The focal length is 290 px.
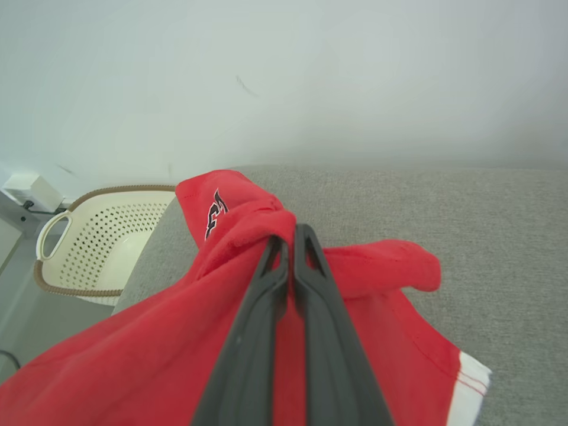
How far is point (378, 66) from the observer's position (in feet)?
1.00

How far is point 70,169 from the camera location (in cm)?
55.6

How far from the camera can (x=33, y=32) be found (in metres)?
0.34

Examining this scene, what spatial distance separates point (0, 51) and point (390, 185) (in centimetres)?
54.3

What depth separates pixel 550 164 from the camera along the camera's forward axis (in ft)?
1.18

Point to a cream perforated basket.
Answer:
[105, 248]

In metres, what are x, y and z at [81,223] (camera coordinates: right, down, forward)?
(-0.397, 0.020, 0.557)

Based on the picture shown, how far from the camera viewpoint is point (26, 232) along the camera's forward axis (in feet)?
2.17

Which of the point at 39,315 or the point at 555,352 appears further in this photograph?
the point at 39,315

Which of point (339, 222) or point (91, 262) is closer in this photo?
point (339, 222)

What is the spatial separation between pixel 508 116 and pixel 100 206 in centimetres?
67.5

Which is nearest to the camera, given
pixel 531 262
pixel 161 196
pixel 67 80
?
pixel 531 262

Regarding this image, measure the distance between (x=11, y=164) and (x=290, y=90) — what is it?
2.049 feet

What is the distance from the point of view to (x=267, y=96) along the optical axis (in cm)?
35.9

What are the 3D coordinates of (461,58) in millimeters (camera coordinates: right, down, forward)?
(181, -158, 281)

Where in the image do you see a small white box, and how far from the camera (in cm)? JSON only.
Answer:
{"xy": [29, 190], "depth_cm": 58.6}

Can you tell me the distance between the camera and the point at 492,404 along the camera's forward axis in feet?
0.50

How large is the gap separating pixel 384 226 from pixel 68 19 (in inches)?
16.76

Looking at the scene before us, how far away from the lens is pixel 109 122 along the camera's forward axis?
0.44m
